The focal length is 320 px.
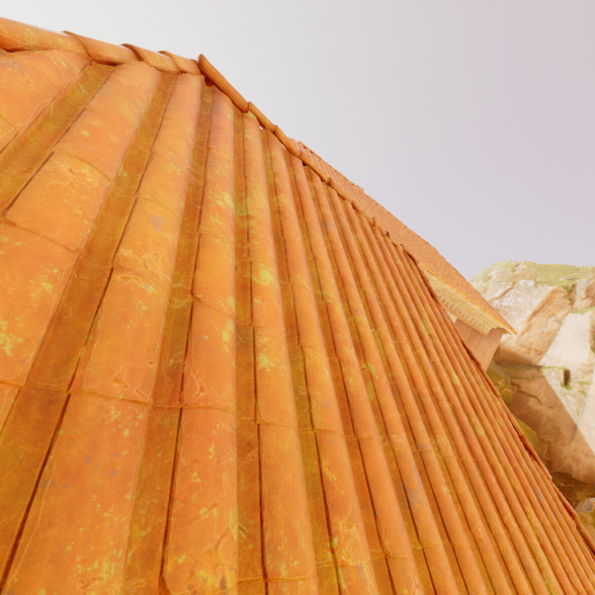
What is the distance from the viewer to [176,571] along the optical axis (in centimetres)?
67

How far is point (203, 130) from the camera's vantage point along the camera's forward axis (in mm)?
2023

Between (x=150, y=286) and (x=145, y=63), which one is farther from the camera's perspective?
(x=145, y=63)

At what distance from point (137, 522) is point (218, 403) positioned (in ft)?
1.04

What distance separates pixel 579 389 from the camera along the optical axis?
13379 millimetres

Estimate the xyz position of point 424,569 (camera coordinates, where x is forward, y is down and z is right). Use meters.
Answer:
(1.23, 1.03, 0.48)

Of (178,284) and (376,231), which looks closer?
(178,284)

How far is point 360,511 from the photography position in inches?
44.7

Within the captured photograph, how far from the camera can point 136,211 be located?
1.16 meters

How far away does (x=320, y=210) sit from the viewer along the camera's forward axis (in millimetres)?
2714

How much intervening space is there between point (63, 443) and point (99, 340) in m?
0.25

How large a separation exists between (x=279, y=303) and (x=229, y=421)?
642 mm

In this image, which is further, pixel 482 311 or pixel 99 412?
pixel 482 311

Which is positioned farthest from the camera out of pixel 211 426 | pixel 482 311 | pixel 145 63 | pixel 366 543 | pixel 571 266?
pixel 571 266

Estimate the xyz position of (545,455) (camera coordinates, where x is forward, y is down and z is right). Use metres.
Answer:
(12.79, 6.36, 10.00)

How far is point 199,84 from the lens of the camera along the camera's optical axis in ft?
7.50

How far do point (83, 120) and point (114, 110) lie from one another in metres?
0.20

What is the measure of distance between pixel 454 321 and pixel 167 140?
1150 centimetres

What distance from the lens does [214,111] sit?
2.21 meters

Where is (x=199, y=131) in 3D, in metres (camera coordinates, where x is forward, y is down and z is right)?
(1.97, -1.01, -0.59)

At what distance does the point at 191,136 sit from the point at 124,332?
1340 millimetres

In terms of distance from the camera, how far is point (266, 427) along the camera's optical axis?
1.04 meters

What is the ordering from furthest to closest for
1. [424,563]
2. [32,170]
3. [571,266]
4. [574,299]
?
[571,266] > [574,299] > [424,563] > [32,170]
